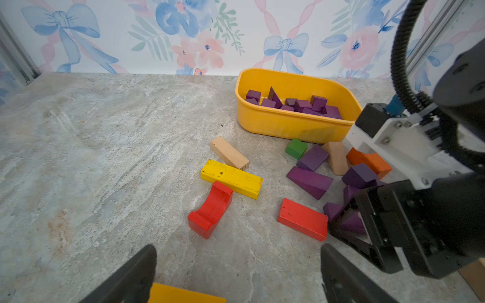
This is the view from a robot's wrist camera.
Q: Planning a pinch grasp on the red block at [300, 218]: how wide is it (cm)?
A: approximately 3.1 centimetres
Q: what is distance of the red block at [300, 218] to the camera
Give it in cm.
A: approximately 22.1 centimetres
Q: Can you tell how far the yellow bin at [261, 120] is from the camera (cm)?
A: approximately 31.0 centimetres
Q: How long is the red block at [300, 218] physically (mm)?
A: approximately 62 millimetres
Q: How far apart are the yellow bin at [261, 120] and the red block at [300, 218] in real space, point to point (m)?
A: approximately 0.166 metres
